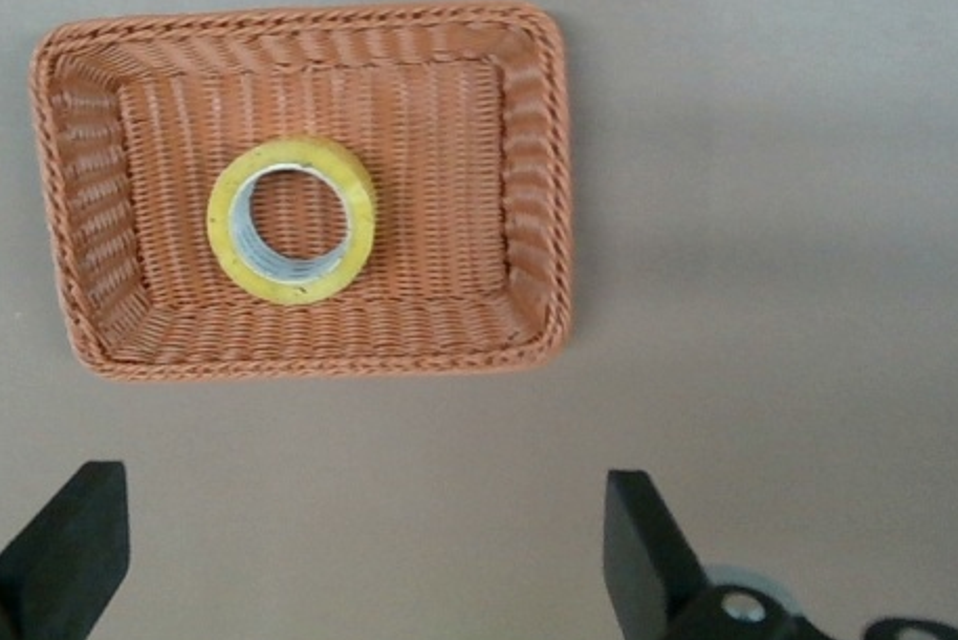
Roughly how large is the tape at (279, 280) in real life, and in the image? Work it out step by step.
True size ≈ 11.3 cm
Edges: (291, 137), (291, 303)
Size in the image = 303 - 137 = 166 px
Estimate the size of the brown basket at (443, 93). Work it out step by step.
True size ≈ 34.6 cm
Edges: (47, 203), (568, 182)
Size in the image = √((568 - 47)² + (203 - 182)²) = 521 px
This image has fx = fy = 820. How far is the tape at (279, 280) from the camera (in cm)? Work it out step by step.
Depth = focal length × true size / size in the image = 820 × 11.3 / 166 = 55.8 cm
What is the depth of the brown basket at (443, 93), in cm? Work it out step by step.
Depth = focal length × true size / size in the image = 820 × 34.6 / 521 = 54.5 cm
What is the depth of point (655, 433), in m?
0.625
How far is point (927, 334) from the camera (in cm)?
60.7
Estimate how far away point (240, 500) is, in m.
0.642
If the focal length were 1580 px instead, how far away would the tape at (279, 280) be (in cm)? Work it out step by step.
Depth = focal length × true size / size in the image = 1580 × 11.3 / 166 = 107.6 cm
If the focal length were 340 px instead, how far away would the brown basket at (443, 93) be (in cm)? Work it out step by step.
Depth = focal length × true size / size in the image = 340 × 34.6 / 521 = 22.6 cm
